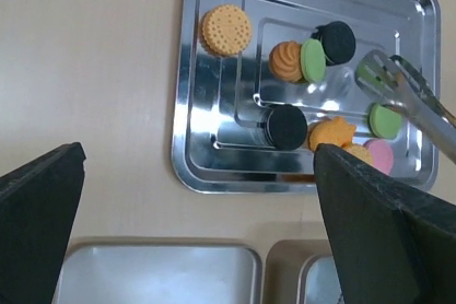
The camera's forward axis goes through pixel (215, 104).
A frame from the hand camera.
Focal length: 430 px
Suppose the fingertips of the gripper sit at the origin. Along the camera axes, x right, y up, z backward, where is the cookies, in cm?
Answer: (1.5, 8.5, -24.5)
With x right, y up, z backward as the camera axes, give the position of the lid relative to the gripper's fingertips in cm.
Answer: (-4.6, -15.1, -21.2)
